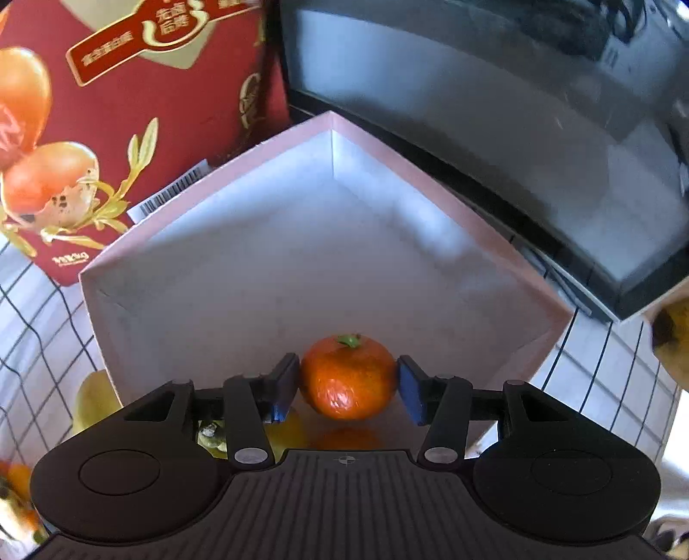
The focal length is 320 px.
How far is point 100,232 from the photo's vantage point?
0.577 ft

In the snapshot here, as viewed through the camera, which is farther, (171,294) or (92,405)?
(171,294)

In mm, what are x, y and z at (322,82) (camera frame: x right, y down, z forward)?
(-20, -173, 238)

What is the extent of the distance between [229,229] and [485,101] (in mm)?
183

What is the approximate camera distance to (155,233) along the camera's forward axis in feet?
0.55

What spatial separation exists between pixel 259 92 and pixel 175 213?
107mm

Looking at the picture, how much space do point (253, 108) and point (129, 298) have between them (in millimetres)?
158

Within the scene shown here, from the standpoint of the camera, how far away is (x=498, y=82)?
0.461ft

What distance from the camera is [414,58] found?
0.548 feet

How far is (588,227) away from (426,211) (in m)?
0.11

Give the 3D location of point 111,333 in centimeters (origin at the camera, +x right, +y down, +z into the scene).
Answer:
(-12.7, 2.7, 14.1)

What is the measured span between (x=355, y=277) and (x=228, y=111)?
142 millimetres

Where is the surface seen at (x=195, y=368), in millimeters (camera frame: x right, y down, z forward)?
(-93, 52, 180)

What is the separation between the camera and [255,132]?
22.3 centimetres

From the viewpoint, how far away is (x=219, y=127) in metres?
0.19

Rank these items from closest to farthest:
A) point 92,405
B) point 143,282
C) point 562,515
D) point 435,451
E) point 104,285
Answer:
point 562,515, point 435,451, point 92,405, point 104,285, point 143,282

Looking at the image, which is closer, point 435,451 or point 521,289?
point 435,451

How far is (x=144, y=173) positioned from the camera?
168 millimetres

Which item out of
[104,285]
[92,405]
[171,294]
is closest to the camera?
[92,405]

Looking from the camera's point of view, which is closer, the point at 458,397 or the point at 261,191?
the point at 458,397

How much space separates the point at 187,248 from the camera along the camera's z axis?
0.622 feet

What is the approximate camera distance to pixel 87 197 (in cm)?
15.0

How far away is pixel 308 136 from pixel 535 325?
7.14 inches
